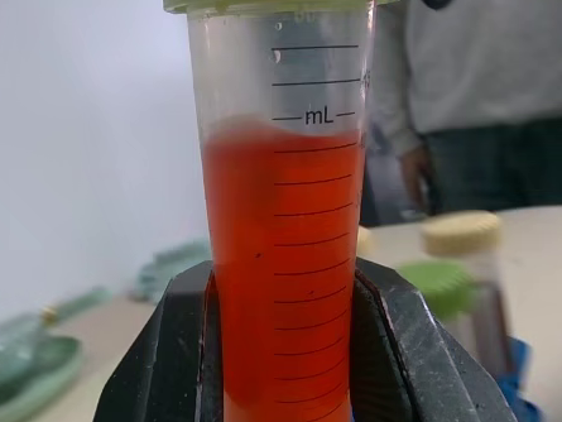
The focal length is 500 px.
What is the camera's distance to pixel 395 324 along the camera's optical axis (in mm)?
72

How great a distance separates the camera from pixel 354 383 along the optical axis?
0.284ft

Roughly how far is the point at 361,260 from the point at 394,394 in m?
0.031

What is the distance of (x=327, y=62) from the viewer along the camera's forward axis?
0.230ft

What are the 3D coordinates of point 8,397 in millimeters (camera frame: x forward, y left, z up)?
(422, 248, -170)

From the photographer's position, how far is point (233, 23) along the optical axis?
0.068 metres

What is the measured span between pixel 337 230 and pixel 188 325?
1.05 inches

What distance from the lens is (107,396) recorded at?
61 millimetres

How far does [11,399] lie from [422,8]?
895 mm

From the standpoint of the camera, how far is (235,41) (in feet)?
0.225

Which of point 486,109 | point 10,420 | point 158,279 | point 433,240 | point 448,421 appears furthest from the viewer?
point 486,109

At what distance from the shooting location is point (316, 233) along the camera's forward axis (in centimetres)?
7.5

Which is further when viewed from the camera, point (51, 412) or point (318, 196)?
point (51, 412)

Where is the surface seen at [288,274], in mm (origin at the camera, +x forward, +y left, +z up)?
(76, -1, -10)

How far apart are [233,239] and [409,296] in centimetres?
2.9

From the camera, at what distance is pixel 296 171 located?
0.072 m

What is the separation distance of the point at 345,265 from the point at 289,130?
0.024 metres

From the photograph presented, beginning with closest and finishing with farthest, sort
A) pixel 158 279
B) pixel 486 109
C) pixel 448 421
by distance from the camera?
pixel 448 421, pixel 158 279, pixel 486 109

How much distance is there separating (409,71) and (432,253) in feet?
2.705

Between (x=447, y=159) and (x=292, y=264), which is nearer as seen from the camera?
(x=292, y=264)

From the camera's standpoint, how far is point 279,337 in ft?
0.261

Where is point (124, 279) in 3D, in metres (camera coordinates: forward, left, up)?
(0.821, 0.266, -0.118)

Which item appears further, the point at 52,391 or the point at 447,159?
the point at 447,159
